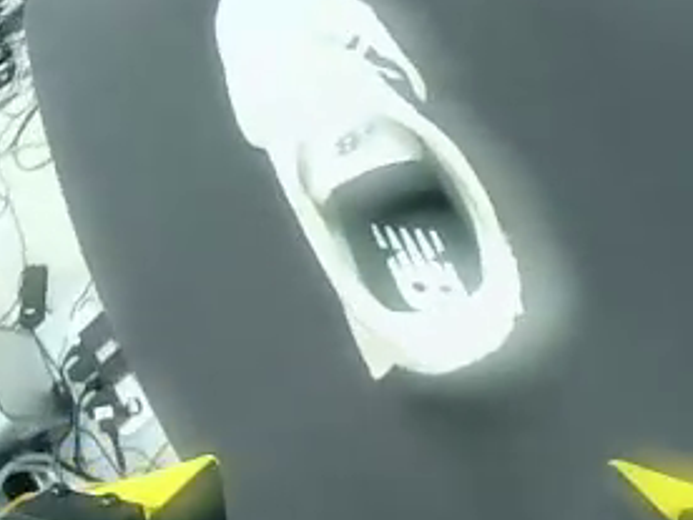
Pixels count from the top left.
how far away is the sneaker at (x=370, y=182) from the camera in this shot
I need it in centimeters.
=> 23.8
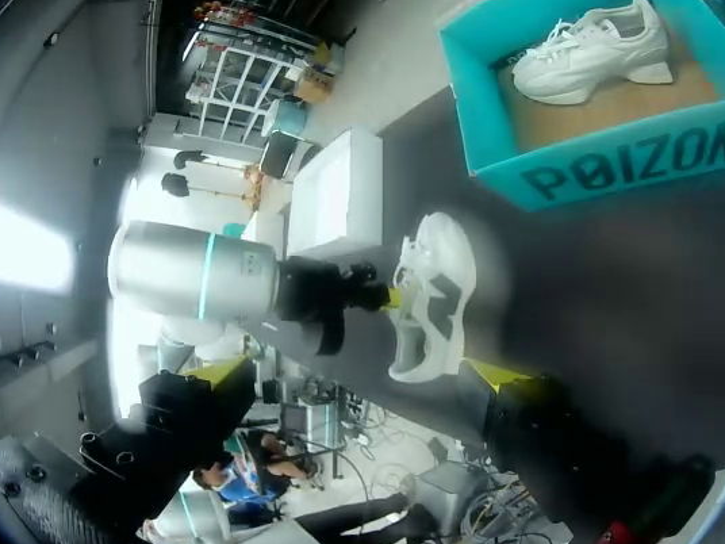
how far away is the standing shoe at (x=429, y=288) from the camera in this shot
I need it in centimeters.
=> 43.3
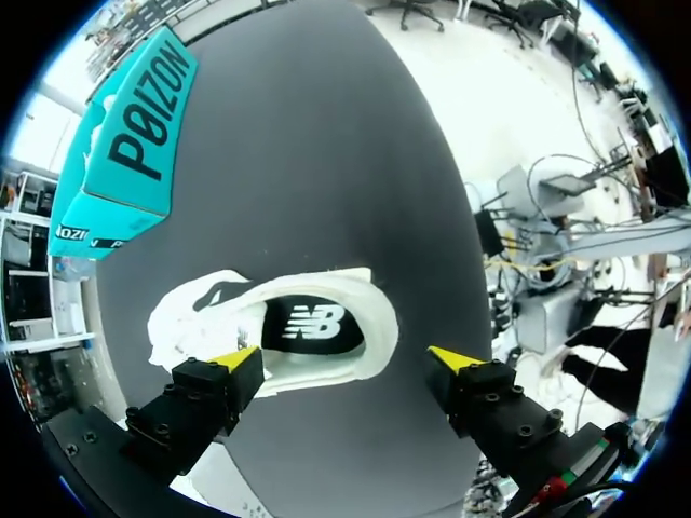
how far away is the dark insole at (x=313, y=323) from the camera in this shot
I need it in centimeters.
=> 19.0
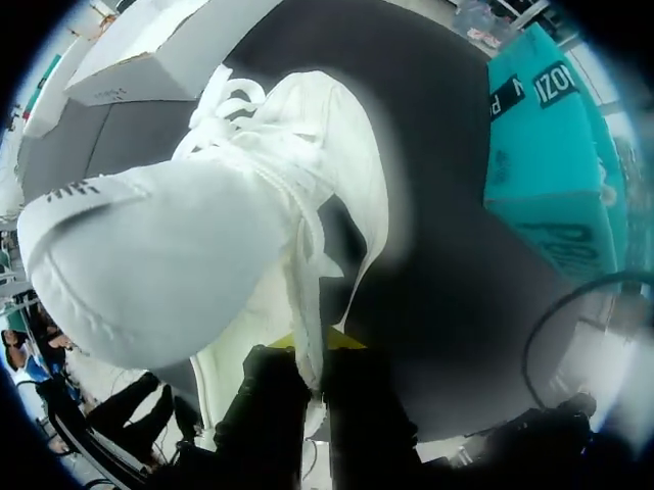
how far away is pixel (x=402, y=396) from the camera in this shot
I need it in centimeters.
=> 21.7
